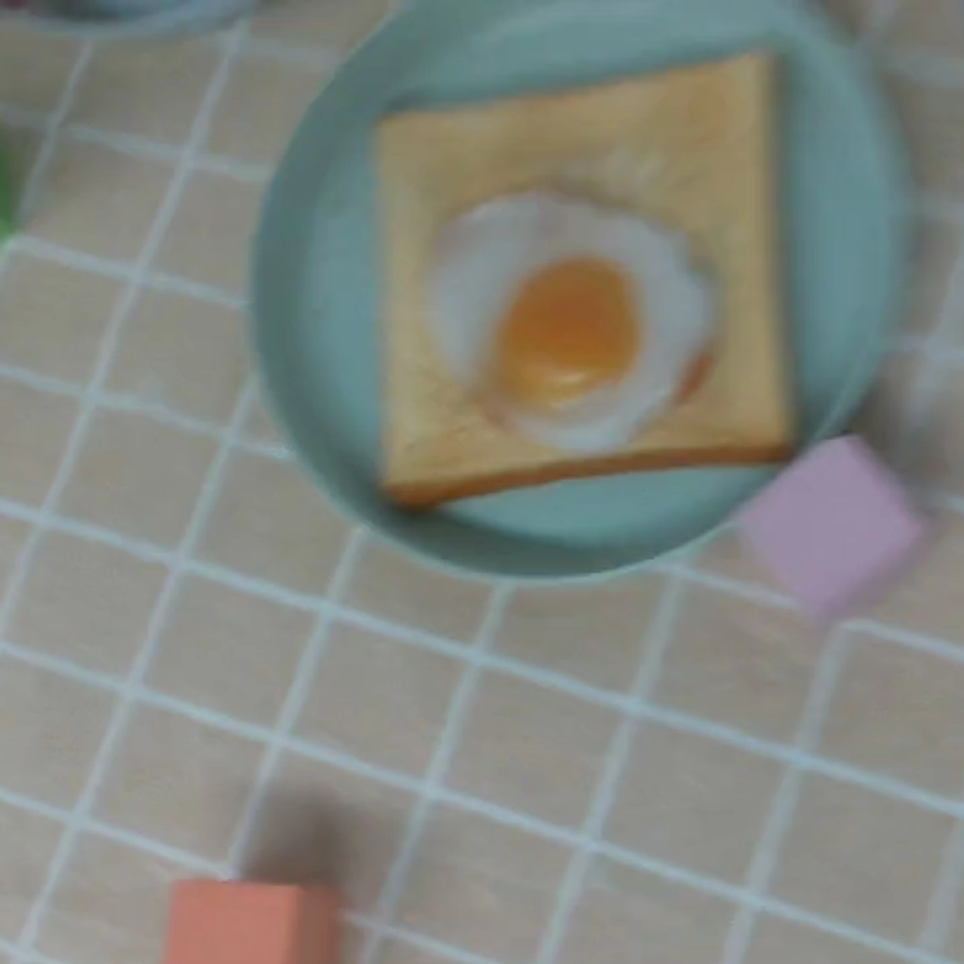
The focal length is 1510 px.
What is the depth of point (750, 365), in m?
0.41
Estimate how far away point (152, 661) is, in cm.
44.7
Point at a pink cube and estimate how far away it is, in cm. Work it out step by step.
Pixel: (834, 530)
Endpoints: (786, 469), (886, 587)
Apparent size = √((886 − 786)² + (587 − 469)²) = 155 px
Physical size ≈ 4.0 cm
Depth = focal length × physical size ÷ apparent size = 1510 × 4.0 ÷ 155 = 39.0 cm
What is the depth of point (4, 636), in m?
0.46
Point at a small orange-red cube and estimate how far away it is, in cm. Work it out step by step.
Pixel: (257, 929)
Endpoints: (164, 948), (339, 962)
Apparent size = √((339 − 164)² + (962 − 948)²) = 176 px
Physical size ≈ 4.6 cm
Depth = focal length × physical size ÷ apparent size = 1510 × 4.6 ÷ 176 = 39.5 cm
